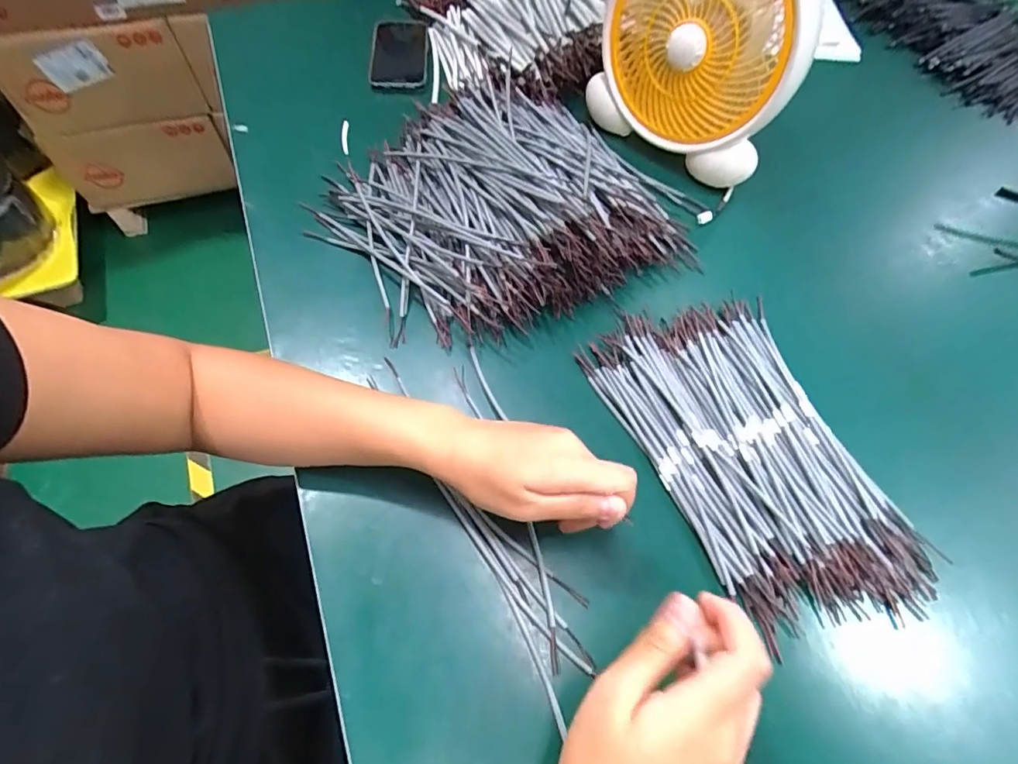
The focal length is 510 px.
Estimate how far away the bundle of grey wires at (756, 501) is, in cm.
42.5
